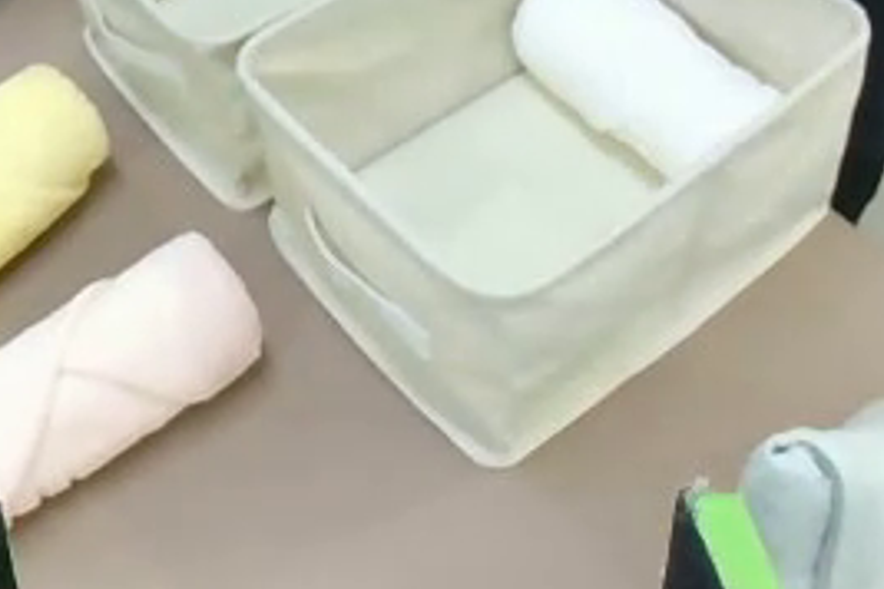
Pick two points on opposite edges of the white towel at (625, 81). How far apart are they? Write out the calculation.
True span ≈ 8.2 cm
Endpoints: (592, 123), (677, 17)
Apparent span = sqrt((677 - 592)^2 + (123 - 17)^2) = 136 px
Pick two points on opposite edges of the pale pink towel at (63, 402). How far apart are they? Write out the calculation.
True span ≈ 8.0 cm
Endpoints: (20, 334), (103, 465)
Apparent span = sqrt((103 - 20)^2 + (465 - 334)^2) = 155 px
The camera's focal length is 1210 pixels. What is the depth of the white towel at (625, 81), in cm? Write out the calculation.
Distance = focal length * true span / apparent span = 1210 * 8.2 / 136 = 73.0 cm
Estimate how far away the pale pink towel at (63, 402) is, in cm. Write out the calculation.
Distance = focal length * true span / apparent span = 1210 * 8.0 / 155 = 62.5 cm
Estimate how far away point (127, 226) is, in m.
0.74
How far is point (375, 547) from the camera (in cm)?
58.8
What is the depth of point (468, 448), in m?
0.61
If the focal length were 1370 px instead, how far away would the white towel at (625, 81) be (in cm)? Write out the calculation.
Distance = focal length * true span / apparent span = 1370 * 8.2 / 136 = 82.6 cm
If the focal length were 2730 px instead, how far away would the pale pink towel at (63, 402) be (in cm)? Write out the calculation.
Distance = focal length * true span / apparent span = 2730 * 8.0 / 155 = 140.9 cm
